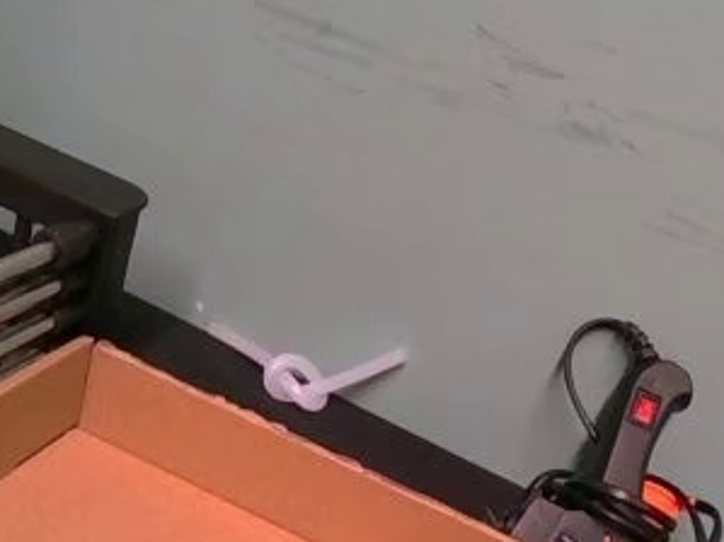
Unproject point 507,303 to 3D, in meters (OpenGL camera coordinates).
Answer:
(0.064, -0.014, -0.415)

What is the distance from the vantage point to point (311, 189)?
1.448 feet

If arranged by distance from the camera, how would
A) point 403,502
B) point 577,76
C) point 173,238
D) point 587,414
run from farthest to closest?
point 173,238 > point 587,414 > point 577,76 > point 403,502

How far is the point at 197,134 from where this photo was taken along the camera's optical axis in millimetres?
459

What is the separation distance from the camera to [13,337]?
0.351m

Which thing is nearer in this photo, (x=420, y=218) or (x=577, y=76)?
(x=577, y=76)

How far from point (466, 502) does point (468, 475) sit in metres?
0.021

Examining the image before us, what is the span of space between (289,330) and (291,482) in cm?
12.1

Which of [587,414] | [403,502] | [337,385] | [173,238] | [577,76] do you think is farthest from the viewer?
[173,238]

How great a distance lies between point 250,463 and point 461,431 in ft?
0.393

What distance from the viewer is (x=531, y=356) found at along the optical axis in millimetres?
418

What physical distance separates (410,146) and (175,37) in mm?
119

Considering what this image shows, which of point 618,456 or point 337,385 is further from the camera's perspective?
point 337,385

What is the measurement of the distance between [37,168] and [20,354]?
0.073m

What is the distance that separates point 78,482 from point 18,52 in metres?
0.231

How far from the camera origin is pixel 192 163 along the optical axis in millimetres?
465

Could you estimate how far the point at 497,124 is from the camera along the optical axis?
396mm

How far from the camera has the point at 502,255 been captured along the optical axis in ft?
1.347

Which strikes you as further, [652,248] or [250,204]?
[250,204]

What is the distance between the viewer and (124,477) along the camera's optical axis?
0.367m

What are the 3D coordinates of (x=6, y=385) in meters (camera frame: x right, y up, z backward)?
(-0.117, -0.039, -0.333)

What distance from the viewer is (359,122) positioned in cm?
42.2

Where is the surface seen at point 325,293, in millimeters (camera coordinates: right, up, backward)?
(-16, -11, -454)
